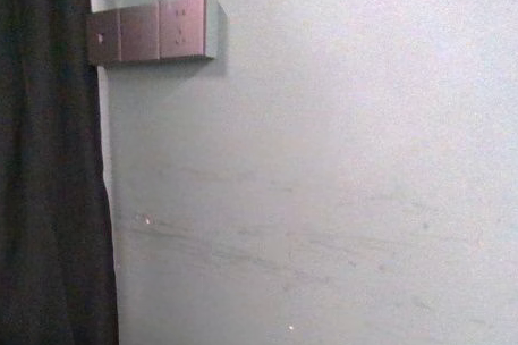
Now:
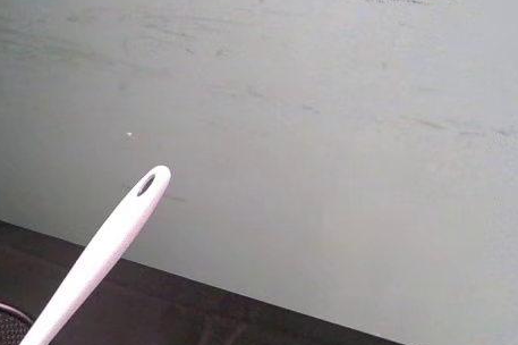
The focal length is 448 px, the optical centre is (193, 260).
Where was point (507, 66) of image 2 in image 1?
out of view
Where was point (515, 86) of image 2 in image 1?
out of view
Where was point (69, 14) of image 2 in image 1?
[240, 228]
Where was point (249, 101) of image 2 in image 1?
[415, 311]
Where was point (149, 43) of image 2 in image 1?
[312, 255]
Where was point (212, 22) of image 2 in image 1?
[375, 241]
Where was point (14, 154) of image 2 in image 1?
[181, 333]
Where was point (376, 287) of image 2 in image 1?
out of view
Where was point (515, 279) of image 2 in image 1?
out of view
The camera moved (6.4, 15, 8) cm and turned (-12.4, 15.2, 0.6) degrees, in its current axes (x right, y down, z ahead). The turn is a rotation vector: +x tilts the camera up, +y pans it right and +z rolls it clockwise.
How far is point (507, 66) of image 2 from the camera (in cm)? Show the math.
In image 1: out of view, so can't triangulate
Estimated depth: about 52.3 cm
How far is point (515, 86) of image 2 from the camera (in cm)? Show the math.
In image 1: out of view, so can't triangulate
Estimated depth: about 52.9 cm
